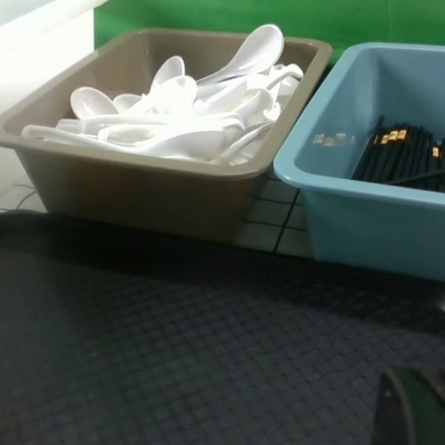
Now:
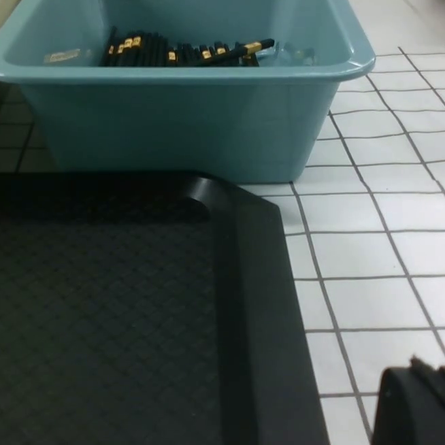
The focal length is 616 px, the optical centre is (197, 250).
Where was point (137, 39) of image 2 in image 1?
[403, 132]
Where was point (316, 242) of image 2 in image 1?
out of view
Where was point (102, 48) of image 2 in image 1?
[366, 135]
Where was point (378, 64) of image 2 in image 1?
out of view
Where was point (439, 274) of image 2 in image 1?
out of view
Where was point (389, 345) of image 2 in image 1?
out of view
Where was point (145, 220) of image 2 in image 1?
[391, 322]
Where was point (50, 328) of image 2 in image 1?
[296, 409]
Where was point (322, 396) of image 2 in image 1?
out of view
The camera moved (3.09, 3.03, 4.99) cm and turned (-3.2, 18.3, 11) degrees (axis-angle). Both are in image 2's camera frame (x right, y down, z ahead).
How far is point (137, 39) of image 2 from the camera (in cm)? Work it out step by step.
In image 1: (403, 132)
Lens distortion: small
Without the rotation = (403, 132) rotated by (3.2, -18.3, -11) degrees = (173, 85)
Shift in y = 85 - 39 = 46 px
Pixels from centre = 85 - 250 = -165 px
Depth = (focal length * move down - pixels from centre * move ahead) / shift = (616 * 3.03 - (-165) * 4.99) / 46 = (1866.48 - (-823.35)) / 46 = 2689.83 / 46 = 58.5 cm
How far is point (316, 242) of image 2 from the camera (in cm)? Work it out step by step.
In image 1: out of view, so can't triangulate
Depth ~ 36.8 cm
